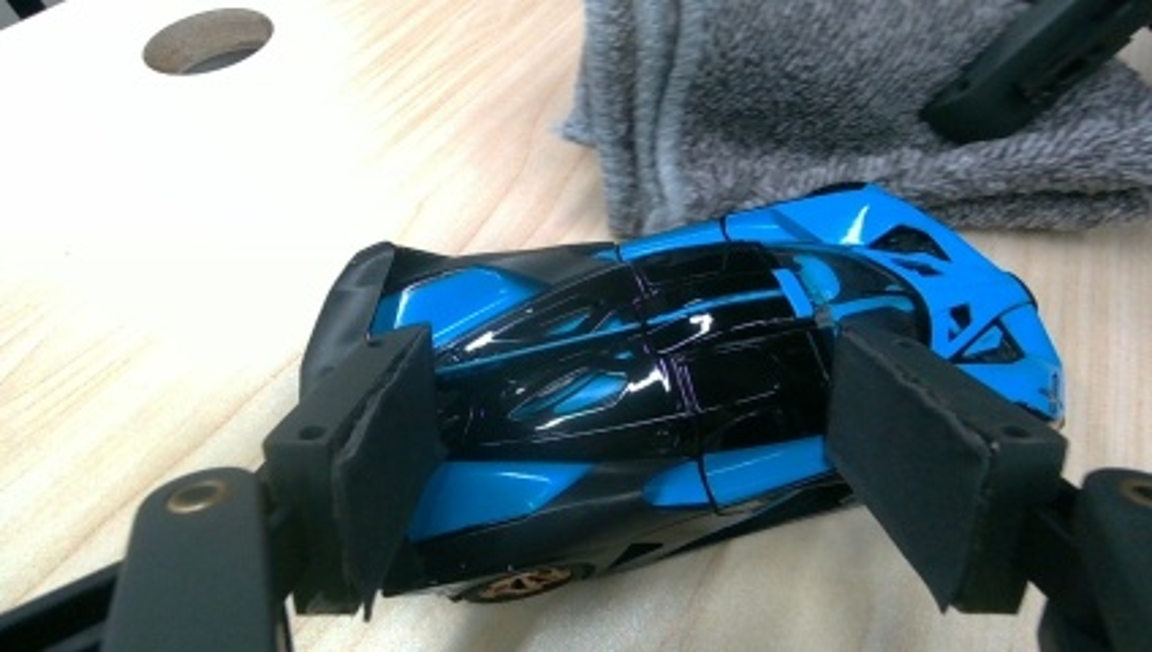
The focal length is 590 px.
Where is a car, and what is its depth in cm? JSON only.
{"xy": [634, 354], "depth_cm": 9.4}
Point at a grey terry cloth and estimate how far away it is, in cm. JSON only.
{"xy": [751, 99], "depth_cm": 14.6}
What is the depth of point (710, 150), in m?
0.152
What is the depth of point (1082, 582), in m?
0.055
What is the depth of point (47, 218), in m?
0.177
